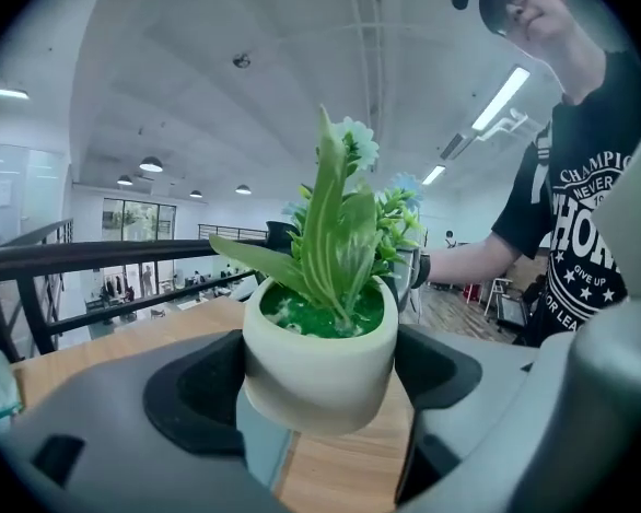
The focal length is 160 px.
**Pick the nearer of the spot at [444, 299] and the spot at [210, 190].**
The spot at [444, 299] is closest.

**Is the spot at [209, 260] nearer than 39 feet to the camera or not?**
Yes.

**Need to know the nearer one: the spot at [213, 213] or the spot at [212, 152].**
The spot at [212, 152], by the look of it.

**in the picture how much farther away the spot at [434, 197] is than the spot at [451, 156]**
About 7.2 feet further away.

